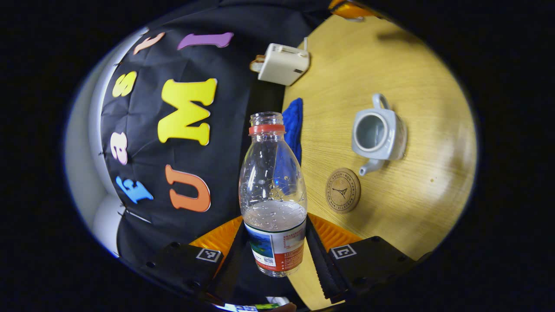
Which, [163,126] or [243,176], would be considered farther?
[163,126]

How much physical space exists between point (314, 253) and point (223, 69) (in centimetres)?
72.2

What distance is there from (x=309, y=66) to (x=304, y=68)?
2.4cm

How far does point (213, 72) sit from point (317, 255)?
28.83 inches

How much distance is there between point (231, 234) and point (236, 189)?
56.3 centimetres

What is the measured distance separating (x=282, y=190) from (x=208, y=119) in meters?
0.58

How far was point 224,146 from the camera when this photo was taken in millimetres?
574

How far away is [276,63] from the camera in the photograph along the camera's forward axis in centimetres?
36.5

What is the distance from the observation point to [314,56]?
345 millimetres

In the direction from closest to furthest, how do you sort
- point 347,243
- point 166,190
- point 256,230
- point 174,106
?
point 347,243 < point 256,230 < point 174,106 < point 166,190

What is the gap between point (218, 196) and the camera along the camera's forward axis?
61.0 cm

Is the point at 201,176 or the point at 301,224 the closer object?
the point at 301,224

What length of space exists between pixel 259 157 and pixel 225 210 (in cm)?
66.6

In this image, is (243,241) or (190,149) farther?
(190,149)

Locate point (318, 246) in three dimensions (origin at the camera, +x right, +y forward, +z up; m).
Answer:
(0.029, 0.073, -0.070)

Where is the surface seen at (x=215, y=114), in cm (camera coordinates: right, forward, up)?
(-27.1, 53.4, 21.5)

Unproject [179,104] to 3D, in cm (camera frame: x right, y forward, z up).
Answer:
(-45.4, 47.7, 28.1)

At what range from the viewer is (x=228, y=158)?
587 mm

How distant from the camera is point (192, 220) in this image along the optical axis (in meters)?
0.59

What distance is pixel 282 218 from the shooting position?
3.56 inches

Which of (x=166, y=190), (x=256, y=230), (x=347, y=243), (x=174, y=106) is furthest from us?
(x=166, y=190)

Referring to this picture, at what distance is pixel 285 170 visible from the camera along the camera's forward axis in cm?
9.5

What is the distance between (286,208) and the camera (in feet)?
0.30
